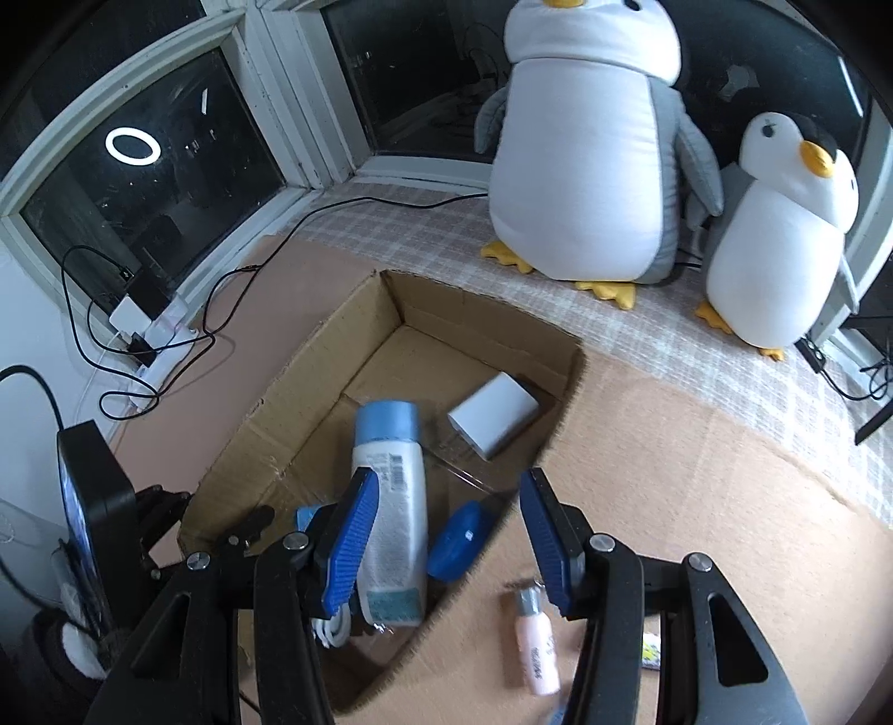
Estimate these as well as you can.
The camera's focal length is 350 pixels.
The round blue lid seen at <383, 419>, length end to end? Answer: 4.2 cm
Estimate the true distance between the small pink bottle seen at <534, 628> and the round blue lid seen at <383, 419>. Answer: 15.9 cm
